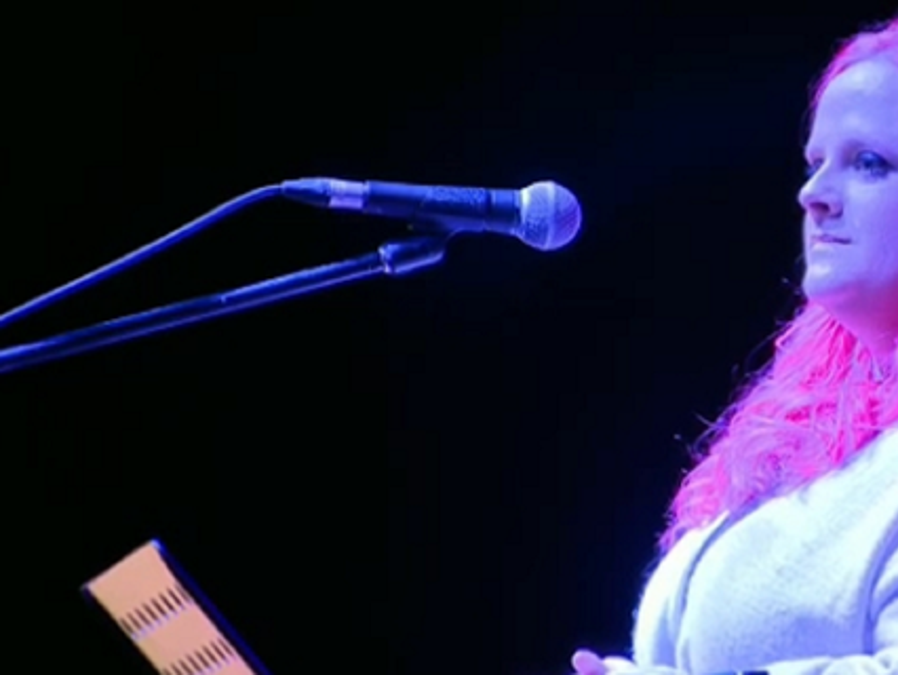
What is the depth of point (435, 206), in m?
5.40
